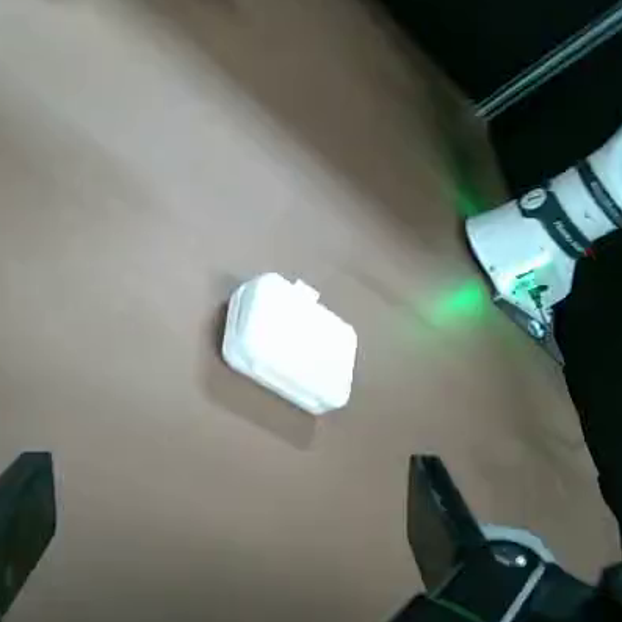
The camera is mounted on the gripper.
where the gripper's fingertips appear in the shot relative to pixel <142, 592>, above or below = above
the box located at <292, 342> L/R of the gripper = right
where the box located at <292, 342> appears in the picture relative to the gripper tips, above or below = above
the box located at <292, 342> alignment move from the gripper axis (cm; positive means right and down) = 2.2, 4.1
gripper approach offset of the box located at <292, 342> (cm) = 29.4
